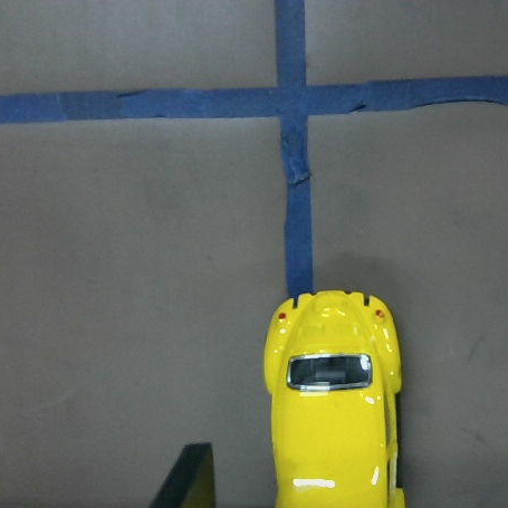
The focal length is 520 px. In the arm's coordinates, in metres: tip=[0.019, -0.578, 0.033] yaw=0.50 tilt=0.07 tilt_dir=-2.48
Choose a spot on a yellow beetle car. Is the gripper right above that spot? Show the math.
Yellow beetle car: pixel (332, 354)
Spot straight below the gripper: (367, 458)
Error right in the image ~ -0.011 m
Error up in the image ~ 0.032 m
Image right, in the arm's axes = (cos(yaw), sin(yaw)) = (cos(0.50), sin(0.50)) = (0.878, 0.479)
Image up, in the arm's axes = (-sin(yaw), cos(yaw)) = (-0.479, 0.878)
Move = error right * image right + error up * image up = -0.011 * (0.878, 0.479) + 0.032 * (-0.479, 0.878) = (-0.025, 0.023) m
Target = tip + move = (0.019, -0.578) + (-0.025, 0.023) = (-0.006, -0.555) m
Length of the move = sqrt((-0.025)**2 + 0.023**2) = 0.034 m
Lined up (within 0.02 m)? 0.034 >= 0.02, so no
